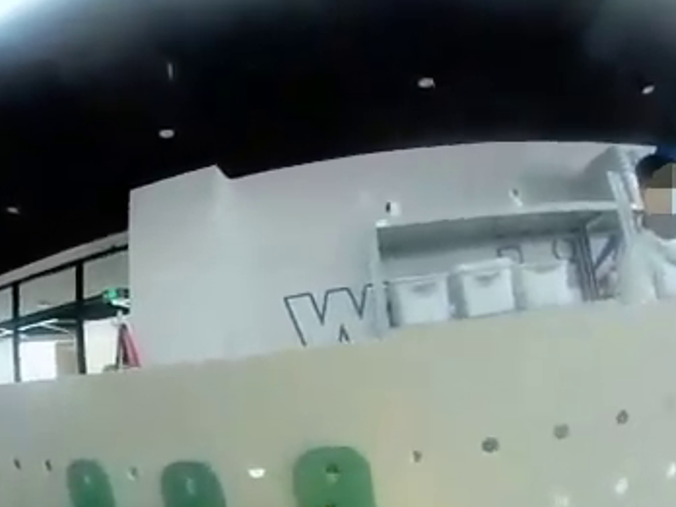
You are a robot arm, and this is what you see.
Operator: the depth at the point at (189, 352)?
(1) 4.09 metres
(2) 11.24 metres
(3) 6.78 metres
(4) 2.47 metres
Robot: 4
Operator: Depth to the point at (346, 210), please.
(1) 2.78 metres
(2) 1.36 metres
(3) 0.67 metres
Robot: 1
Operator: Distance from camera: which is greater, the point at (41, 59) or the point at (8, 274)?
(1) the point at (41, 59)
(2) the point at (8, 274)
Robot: 2
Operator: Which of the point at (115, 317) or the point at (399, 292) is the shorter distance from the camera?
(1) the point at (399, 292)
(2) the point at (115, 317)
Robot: 1
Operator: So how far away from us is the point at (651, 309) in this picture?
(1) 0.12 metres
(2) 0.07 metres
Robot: 1
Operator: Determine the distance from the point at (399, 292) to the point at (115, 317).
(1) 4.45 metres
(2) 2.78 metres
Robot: 2
